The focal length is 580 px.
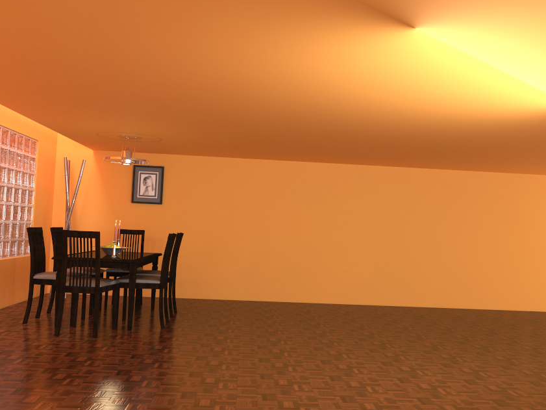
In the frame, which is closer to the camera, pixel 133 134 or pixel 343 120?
pixel 343 120

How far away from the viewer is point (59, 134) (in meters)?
6.93

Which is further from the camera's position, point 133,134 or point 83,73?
point 133,134

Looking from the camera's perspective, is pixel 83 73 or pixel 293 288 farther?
pixel 293 288

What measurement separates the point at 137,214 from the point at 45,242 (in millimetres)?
1074

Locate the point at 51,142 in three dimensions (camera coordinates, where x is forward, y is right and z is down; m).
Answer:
(6.74, -2.56, -0.72)

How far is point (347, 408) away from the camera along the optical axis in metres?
2.89

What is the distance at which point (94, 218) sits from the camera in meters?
6.91

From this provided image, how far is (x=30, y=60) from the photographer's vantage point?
3084 millimetres

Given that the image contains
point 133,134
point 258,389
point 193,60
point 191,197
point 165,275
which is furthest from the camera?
point 191,197

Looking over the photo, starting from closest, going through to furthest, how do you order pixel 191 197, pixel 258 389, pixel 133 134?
1. pixel 258 389
2. pixel 133 134
3. pixel 191 197

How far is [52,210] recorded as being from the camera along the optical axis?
688cm

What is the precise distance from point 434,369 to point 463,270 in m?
3.54

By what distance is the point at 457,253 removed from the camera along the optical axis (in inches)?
279

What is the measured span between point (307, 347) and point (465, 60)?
251 centimetres

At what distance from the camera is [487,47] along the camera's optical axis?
97.1 inches

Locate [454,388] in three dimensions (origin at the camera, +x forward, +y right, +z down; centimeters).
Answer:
(335, 107, 108)

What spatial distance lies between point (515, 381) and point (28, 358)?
120 inches

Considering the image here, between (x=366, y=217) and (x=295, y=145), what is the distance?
1.78 m

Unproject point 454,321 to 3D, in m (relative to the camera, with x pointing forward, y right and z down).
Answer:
(5.99, 1.91, 1.22)

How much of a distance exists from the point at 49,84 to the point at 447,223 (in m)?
5.07

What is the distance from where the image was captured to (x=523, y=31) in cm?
226

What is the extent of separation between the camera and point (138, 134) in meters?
5.53
